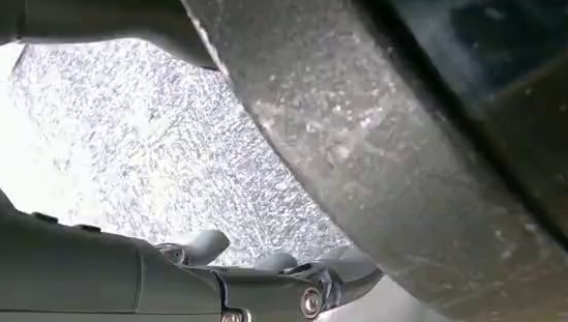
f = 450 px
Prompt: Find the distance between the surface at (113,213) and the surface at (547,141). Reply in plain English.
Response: Estimated: 46.1in.

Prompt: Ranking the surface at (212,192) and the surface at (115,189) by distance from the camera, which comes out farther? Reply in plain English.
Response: My answer is the surface at (115,189).

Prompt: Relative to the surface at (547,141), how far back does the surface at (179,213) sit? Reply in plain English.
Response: The gap is 36.4in.

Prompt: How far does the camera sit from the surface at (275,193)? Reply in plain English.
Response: Close to 32.0in.

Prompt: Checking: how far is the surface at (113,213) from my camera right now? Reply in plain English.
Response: It's 43.9in away.

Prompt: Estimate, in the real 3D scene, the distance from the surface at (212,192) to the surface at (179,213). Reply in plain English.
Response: That's roughly 4.5in.

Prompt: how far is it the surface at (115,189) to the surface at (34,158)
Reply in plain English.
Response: I get 16.2in.

